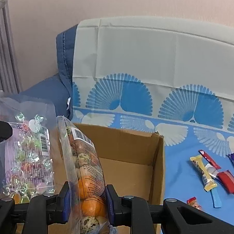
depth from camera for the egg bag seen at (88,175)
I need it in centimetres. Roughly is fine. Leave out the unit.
13
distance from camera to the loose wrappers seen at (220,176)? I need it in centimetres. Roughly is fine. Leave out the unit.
50
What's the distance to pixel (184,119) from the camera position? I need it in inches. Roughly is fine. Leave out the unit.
29
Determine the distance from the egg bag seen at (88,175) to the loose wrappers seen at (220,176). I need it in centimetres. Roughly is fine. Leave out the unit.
51
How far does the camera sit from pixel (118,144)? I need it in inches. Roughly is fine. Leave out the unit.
20
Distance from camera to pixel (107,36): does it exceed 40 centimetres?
Yes
